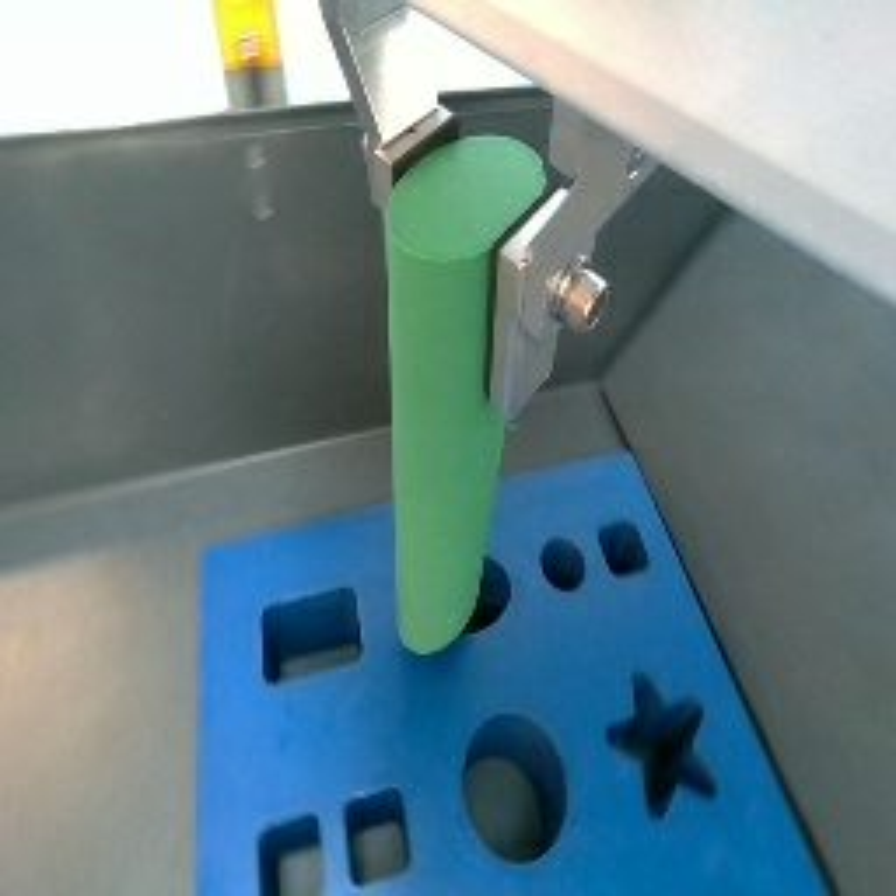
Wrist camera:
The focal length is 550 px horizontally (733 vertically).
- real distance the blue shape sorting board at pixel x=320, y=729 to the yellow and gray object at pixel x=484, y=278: 6.7 inches
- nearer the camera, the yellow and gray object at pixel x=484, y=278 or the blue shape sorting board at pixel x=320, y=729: the yellow and gray object
